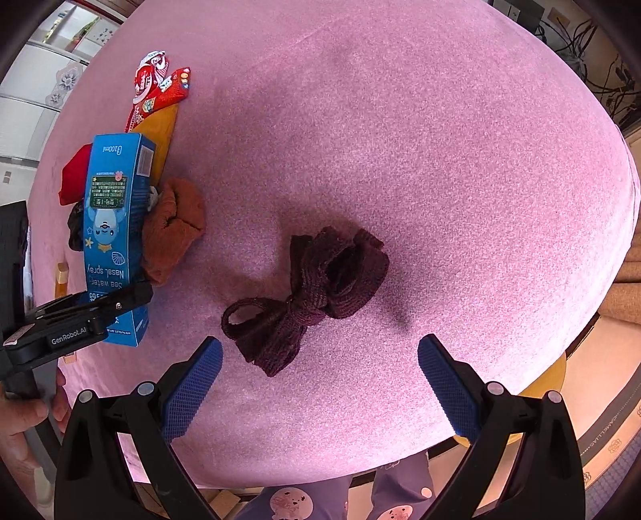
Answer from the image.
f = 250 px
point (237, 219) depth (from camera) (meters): 0.179
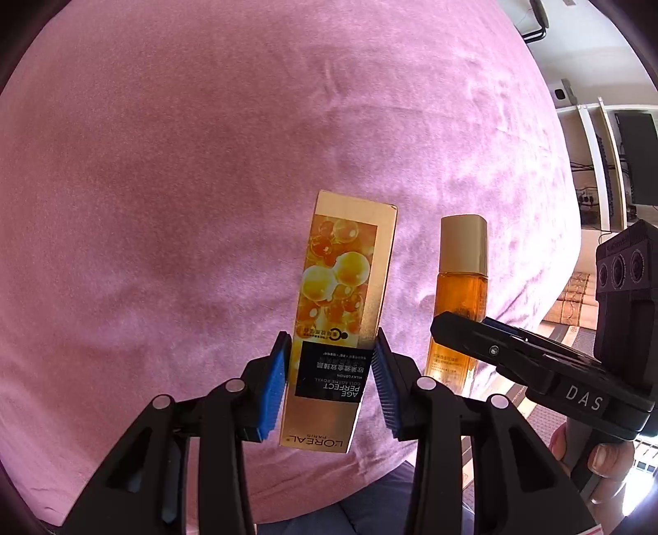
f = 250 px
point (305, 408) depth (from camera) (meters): 0.103
